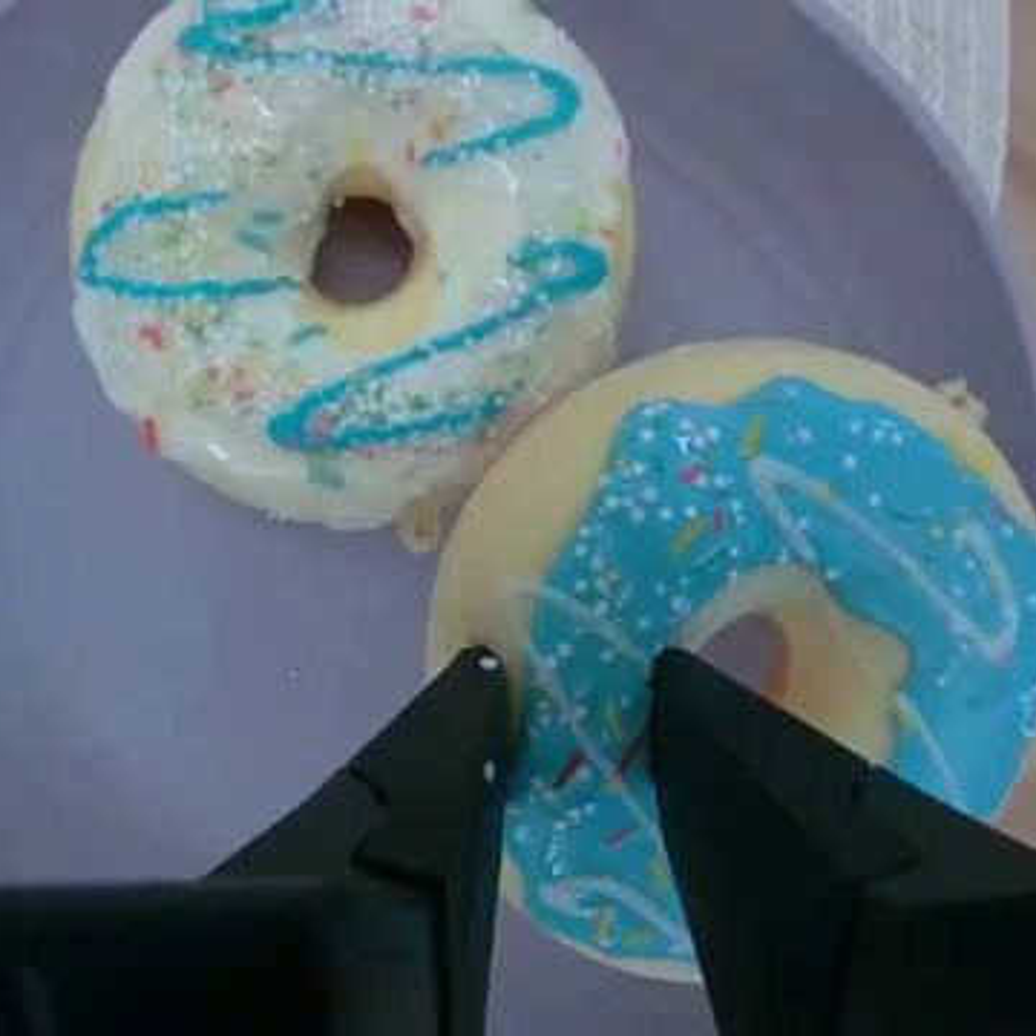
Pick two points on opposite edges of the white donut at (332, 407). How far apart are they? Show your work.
True size ≈ 7.6 cm
Edges: (76, 264), (628, 264)
Size in pixels = 628 − 76 = 552 px
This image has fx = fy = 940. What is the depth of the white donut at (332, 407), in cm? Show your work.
Depth = focal length × true size ÷ size in pixels = 940 × 7.6 ÷ 552 = 12.9 cm
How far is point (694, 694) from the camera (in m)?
0.092
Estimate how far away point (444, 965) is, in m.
0.061
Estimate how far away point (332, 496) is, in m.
0.134
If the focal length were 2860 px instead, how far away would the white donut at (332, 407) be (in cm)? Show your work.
Depth = focal length × true size ÷ size in pixels = 2860 × 7.6 ÷ 552 = 39.4 cm
